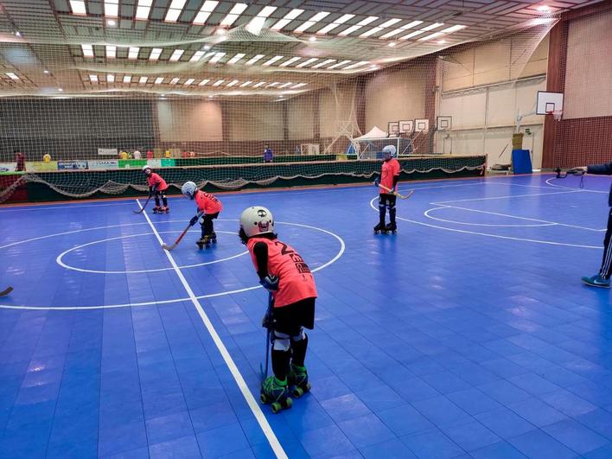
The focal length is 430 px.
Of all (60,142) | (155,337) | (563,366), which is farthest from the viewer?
(60,142)

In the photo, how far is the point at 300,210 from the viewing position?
14258 millimetres

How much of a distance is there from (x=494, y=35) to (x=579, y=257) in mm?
22701

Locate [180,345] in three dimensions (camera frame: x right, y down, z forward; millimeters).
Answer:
(-1394, 1284, 4816)

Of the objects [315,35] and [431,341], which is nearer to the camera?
[431,341]

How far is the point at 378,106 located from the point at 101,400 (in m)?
35.9

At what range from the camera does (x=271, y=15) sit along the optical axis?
66.4ft

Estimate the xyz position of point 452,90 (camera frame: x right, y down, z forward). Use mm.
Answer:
(10364, -9845, 30734)

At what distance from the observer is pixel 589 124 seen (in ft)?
77.6

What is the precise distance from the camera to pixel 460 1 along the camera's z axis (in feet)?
62.1

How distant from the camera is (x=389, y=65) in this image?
106 feet

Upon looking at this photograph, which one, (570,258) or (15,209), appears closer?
(570,258)

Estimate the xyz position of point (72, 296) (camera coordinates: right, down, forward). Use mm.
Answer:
(-3469, 1000, 6445)

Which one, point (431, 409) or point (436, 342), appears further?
point (436, 342)

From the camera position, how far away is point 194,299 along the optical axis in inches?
245

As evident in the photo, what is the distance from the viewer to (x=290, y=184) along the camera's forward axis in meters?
21.3

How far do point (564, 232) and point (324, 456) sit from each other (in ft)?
30.1

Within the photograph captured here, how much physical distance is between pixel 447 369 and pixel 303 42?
19.0 m

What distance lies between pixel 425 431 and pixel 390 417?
0.97ft

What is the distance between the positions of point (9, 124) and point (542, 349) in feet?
136

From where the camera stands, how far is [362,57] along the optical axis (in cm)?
2558

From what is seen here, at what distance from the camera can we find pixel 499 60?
88.9 feet

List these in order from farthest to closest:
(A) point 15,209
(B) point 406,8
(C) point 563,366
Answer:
1. (B) point 406,8
2. (A) point 15,209
3. (C) point 563,366
